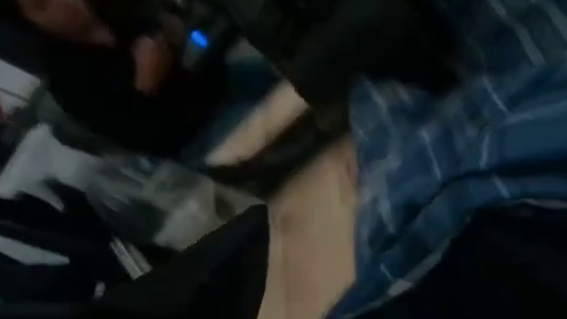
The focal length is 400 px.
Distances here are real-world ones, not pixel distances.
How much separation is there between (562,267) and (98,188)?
398 mm

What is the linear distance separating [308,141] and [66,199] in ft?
0.81

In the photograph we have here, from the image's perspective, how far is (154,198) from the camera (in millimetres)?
416

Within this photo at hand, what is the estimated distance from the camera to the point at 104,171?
399mm

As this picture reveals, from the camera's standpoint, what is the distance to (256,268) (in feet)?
0.31

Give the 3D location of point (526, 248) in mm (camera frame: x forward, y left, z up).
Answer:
(74, -48, -18)

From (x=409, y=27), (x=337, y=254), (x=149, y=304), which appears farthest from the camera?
(x=337, y=254)

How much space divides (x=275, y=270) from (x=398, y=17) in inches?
12.81

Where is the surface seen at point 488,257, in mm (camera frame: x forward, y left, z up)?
(84, -45, -22)

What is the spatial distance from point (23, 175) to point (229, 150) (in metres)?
0.29

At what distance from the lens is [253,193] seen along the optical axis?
1.585 ft

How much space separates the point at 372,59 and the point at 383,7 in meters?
0.02

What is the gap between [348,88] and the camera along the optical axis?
184 mm

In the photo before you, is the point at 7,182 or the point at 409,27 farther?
the point at 7,182

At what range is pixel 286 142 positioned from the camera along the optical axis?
1.532 feet

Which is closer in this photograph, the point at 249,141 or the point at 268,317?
the point at 268,317

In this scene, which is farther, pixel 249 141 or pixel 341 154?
pixel 249 141

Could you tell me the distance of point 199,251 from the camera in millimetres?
78

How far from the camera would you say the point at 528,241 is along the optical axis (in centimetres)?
7.6

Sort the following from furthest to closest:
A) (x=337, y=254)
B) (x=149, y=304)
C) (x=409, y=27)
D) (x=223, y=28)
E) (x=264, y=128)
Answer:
(x=223, y=28), (x=264, y=128), (x=337, y=254), (x=409, y=27), (x=149, y=304)

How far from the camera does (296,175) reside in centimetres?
47.1

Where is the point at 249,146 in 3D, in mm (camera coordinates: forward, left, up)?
(572, 46, 19)

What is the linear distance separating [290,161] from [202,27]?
0.55m
